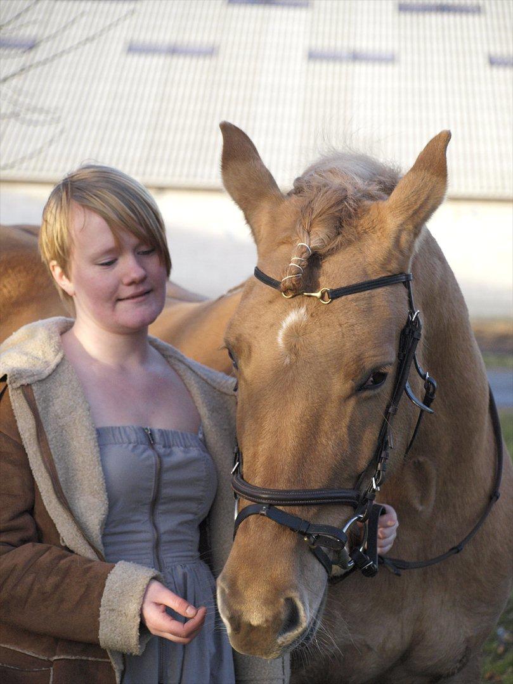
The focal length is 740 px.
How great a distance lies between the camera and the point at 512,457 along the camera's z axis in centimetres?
712

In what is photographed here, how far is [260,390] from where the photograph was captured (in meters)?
2.02

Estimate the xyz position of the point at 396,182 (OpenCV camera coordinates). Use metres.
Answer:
(0.47, -0.54, 2.53)

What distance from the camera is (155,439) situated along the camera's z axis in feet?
7.93

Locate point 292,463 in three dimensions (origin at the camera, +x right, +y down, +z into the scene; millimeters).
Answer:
(92, 316, 1930)

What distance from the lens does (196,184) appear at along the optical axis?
16.6m

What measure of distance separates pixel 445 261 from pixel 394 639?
143 cm

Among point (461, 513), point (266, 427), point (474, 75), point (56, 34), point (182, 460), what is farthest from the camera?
point (474, 75)

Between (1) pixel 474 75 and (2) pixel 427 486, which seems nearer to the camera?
(2) pixel 427 486

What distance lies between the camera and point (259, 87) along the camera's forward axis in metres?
18.0

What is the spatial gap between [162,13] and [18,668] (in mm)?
20223

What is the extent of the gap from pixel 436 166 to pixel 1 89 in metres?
15.0

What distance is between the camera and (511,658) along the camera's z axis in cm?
447

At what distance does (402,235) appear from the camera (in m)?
2.19

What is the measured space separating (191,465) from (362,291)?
828 mm

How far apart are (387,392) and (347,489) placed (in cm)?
31

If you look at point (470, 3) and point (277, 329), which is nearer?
point (277, 329)

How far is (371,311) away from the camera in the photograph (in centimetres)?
208

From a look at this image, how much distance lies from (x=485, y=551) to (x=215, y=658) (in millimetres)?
1207

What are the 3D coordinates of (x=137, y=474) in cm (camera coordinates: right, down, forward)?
(-37, 41, 229)

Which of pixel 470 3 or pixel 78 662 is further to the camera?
pixel 470 3

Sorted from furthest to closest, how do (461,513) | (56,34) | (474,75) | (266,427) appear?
(474,75) → (56,34) → (461,513) → (266,427)

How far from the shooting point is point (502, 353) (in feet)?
45.1
